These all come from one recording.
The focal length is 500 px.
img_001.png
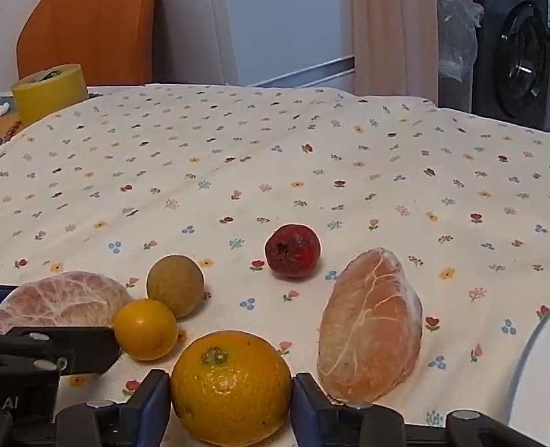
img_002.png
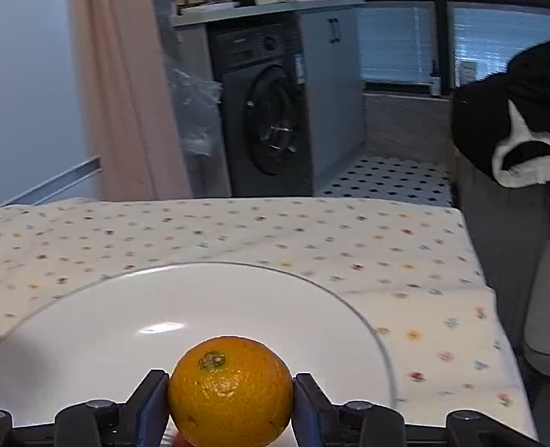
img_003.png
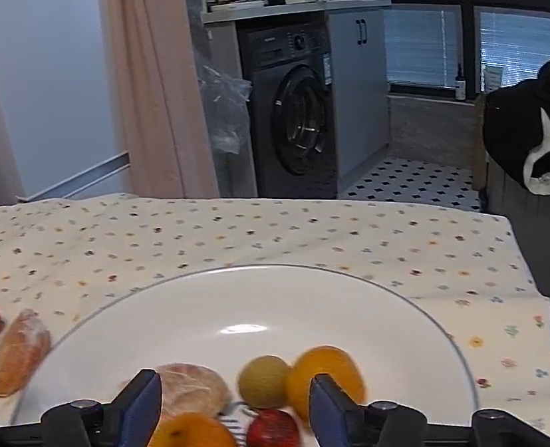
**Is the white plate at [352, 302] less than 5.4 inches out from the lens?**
Nope.

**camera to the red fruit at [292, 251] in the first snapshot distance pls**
9 inches.

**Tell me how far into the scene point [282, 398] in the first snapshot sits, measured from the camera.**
5 inches.

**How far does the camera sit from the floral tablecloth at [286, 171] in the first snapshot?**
12 inches.

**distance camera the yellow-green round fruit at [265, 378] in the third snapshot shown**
9 inches.

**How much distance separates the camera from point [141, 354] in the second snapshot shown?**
10 inches.

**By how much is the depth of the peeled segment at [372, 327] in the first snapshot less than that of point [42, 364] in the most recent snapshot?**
2 inches.

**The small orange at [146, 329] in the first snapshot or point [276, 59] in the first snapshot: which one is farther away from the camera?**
Point [276, 59] in the first snapshot.

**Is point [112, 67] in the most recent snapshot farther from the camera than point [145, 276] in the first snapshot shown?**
Yep.

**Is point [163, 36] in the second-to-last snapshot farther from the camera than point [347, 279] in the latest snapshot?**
Yep.

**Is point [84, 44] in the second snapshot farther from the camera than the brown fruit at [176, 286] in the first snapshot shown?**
Yep.

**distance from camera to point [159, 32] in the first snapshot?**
42 inches.

